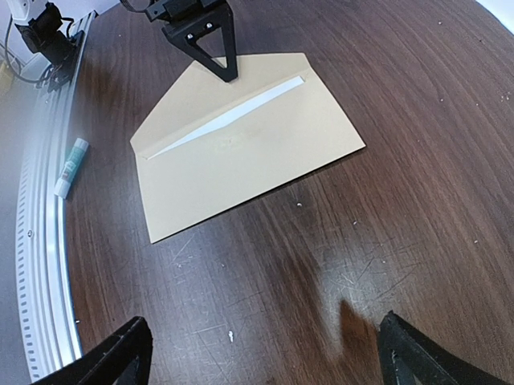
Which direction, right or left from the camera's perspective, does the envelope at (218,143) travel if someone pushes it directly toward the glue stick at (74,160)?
left
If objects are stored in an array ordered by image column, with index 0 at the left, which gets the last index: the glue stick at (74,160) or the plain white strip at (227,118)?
the plain white strip
